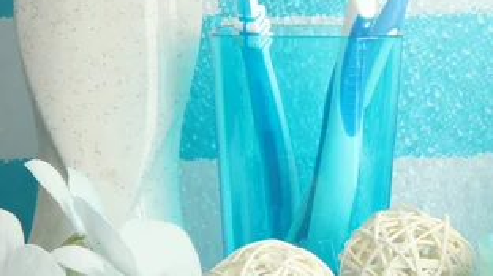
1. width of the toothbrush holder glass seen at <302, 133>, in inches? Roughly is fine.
Something like 3 in.
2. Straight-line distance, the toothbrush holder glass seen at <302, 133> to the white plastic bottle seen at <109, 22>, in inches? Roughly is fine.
My estimate is 3 in.
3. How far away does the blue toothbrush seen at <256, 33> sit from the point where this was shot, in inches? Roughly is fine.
The depth is 28 in.
